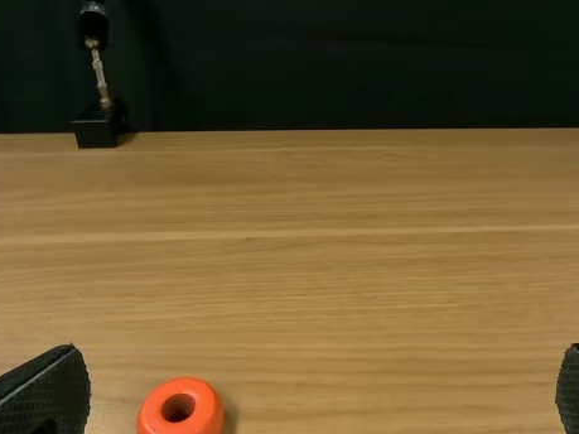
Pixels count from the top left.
the depth at the spot at (467, 430)? Round it. -> approx. 26 centimetres
I want the one farther from the camera, the spot at (201, 99) or the spot at (104, 271). -> the spot at (201, 99)
Find the distance between the spot at (8, 162) and the camera. Round it. -> approx. 56 centimetres
